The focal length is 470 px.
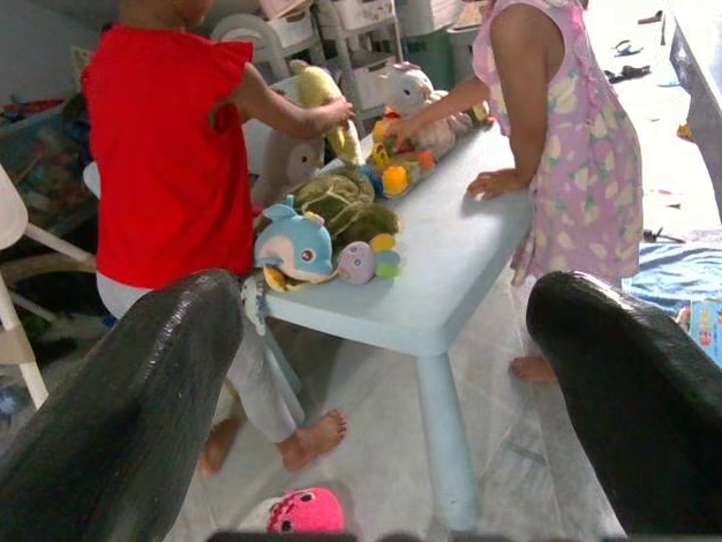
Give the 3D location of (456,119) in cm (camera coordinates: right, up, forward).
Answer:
(19.5, 31.1, 96.1)

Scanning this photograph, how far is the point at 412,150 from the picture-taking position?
0.920m

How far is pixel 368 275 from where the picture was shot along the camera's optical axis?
2.067 feet

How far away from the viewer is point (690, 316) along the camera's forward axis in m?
0.997

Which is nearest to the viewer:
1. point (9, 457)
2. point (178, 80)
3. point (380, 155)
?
point (9, 457)

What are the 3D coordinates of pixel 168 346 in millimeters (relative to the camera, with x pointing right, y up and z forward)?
(-28, -11, 68)

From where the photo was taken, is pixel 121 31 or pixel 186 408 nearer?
pixel 186 408

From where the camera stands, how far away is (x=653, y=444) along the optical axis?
0.222ft

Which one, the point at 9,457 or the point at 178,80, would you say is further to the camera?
the point at 178,80

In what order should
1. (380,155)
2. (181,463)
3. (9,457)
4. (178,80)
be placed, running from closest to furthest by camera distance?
(9,457) < (181,463) < (178,80) < (380,155)

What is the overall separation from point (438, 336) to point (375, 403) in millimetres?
572

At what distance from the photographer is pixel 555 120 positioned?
67.3cm

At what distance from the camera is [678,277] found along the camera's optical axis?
3.776 ft

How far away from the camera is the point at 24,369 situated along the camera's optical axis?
1.001m

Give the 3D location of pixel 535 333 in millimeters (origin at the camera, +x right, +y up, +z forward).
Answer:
(39, -14, 104)

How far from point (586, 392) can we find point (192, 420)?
2.73 inches

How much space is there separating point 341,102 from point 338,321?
44.4 cm

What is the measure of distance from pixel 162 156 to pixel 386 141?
441 mm

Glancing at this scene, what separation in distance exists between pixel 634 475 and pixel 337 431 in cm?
99.6

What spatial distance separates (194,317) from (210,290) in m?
0.011

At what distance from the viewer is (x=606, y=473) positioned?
81mm

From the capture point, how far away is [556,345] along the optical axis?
9.4 centimetres
